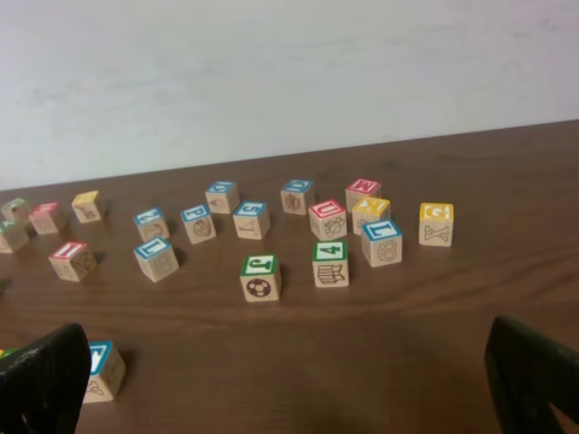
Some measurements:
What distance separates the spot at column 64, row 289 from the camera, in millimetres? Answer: 405 mm
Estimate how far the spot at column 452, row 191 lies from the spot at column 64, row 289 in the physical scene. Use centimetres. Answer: 44.6 cm
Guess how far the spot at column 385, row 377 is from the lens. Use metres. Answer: 0.269 m
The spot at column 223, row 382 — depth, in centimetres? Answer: 28.3 cm
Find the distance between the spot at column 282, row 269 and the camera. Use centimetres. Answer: 38.3 cm
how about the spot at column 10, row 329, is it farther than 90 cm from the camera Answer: No
